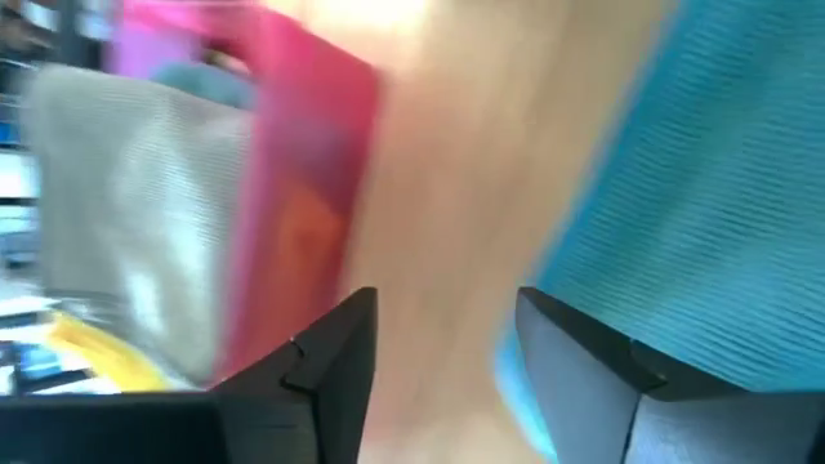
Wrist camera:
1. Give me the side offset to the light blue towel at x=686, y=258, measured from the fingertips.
Right 7.0cm
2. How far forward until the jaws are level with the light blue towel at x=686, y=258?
Around 1.7cm
